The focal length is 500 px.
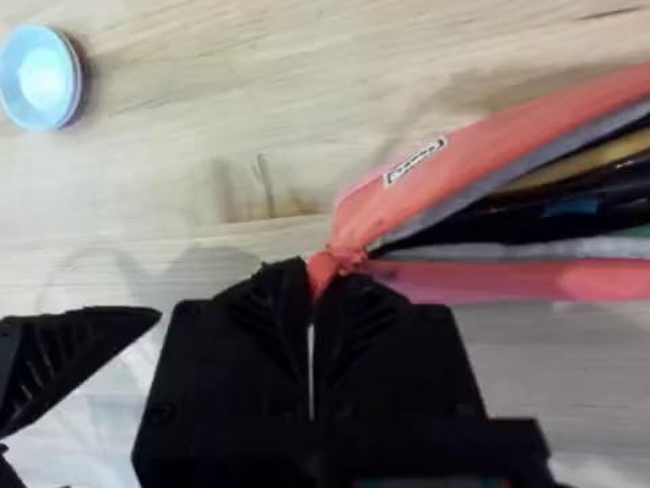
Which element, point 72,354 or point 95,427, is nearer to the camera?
point 72,354

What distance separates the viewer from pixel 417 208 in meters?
0.215

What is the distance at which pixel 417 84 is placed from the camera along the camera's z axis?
300 millimetres

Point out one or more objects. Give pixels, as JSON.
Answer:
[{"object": "bag", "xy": [507, 141]}]

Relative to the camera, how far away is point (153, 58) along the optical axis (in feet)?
1.168

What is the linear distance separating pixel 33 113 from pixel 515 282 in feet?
1.237

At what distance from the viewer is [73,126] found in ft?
1.279

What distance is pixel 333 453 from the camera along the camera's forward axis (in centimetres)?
9.6

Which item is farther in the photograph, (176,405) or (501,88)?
(501,88)

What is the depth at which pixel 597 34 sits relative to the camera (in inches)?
10.49

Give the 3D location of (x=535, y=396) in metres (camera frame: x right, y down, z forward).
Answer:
(0.129, 0.093, 0.309)

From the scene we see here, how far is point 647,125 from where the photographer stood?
0.794 ft

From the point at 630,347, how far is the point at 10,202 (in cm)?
47.9

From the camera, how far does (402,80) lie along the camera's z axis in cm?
30.3

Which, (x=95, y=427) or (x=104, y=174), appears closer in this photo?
(x=104, y=174)

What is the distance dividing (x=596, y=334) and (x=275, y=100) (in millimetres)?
244

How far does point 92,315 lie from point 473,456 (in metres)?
0.202

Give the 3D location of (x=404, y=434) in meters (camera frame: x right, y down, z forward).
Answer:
(0.016, 0.039, 0.101)
